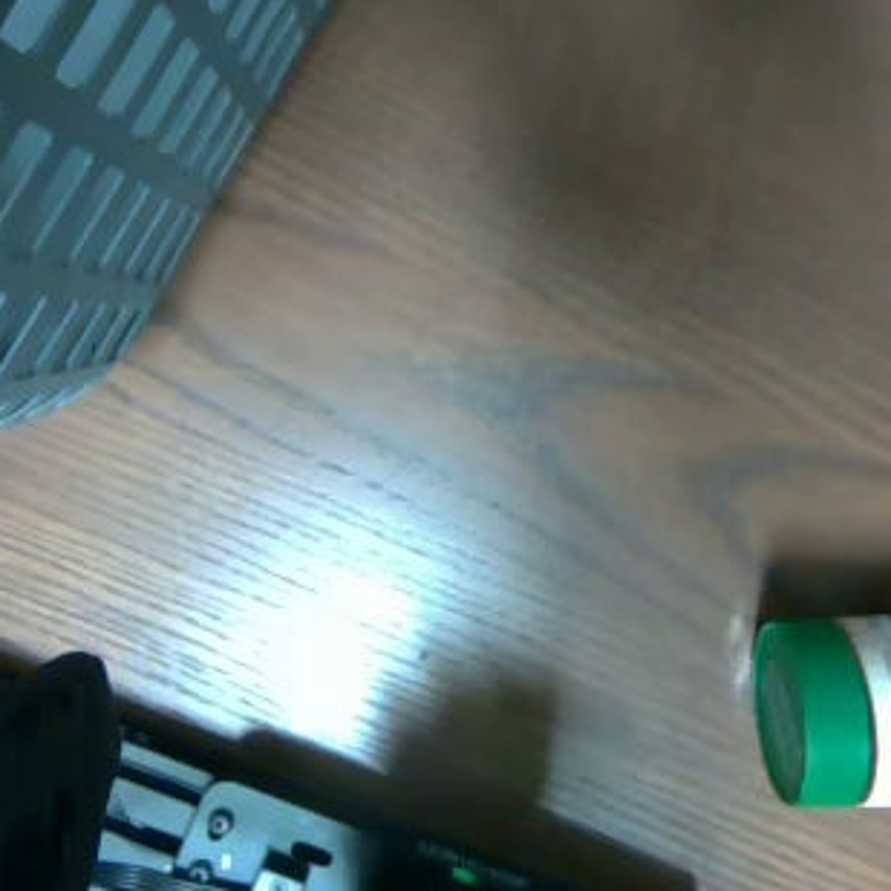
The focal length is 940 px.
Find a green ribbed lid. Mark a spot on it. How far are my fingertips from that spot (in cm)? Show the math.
Where the fingertips would meet: at (541, 704), depth ≈ 9.5 cm
Green ribbed lid: at (811, 676), depth ≈ 32.2 cm
Forward = object depth - fingertip depth = 32.2 - 9.5 = 22.7 cm
Right of the fingertips ≈ 9.1 cm
Down from the fingertips ≈ 7.1 cm
Straight-line distance = sqrt(forward^2 + right^2 + down^2) = sqrt(22.7^2 + 9.1^2 + 7.1^2) = 25.5 cm
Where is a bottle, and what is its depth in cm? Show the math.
Position in the image: (880, 687)
Edge pixels: (886, 618), (886, 805)
Size in the image = 805 - 618 = 187 px
Real size ≈ 6.2 cm
Distance from the camera = focal length * real size / size in the image = 940 * 6.2 / 187 = 31.2 cm
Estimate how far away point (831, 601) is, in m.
0.39
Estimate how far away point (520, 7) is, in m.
0.38
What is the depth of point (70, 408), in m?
0.36
